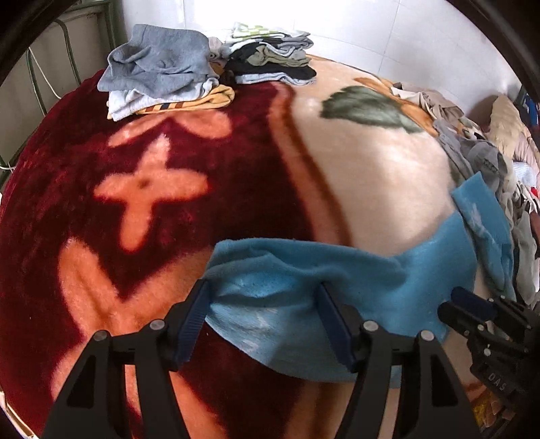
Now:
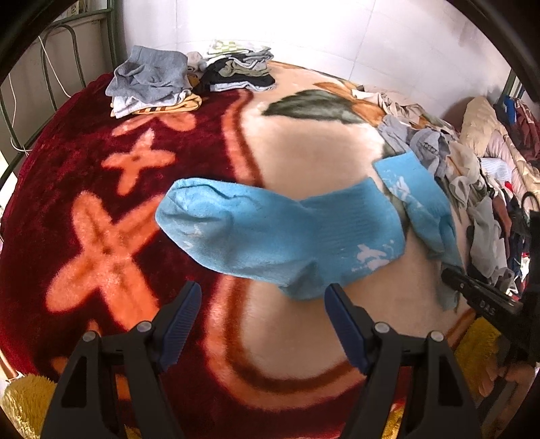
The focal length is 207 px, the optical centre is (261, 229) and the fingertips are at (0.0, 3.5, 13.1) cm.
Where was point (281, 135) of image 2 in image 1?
[353, 149]
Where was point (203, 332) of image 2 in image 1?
out of view
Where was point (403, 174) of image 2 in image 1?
[475, 201]
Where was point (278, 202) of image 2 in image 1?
[375, 270]
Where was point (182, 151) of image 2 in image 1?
[217, 171]
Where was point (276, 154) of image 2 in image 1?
[355, 180]
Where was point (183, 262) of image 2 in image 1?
[247, 366]
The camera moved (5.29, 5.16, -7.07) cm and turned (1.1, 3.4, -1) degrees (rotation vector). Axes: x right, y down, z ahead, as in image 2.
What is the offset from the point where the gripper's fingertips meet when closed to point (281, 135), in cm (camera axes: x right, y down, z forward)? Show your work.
Match in image 1: (353, 149)
Lens distortion: too large to triangulate
Estimated depth: about 25.2 cm
Right of the camera: about 2.6 cm
Down from the camera: about -12.5 cm
Offset = (right, down, depth) - fingertips = (2.6, -12.5, 25.2) - (0.0, 3.5, 13.1) = (2.6, -16.0, 12.1) cm
Would closing now pinch that exact spot? no
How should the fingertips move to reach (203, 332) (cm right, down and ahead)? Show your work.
Match in image 1: out of view, so can't triangulate
Estimated depth: about 14.6 cm
Right of the camera: about -4.6 cm
Down from the camera: about 8.1 cm
Offset = (right, down, depth) - fingertips = (-4.6, 8.1, 14.6) - (0.0, 3.5, 13.1) = (-4.6, 4.6, 1.5) cm
Would closing now pinch that exact spot? no
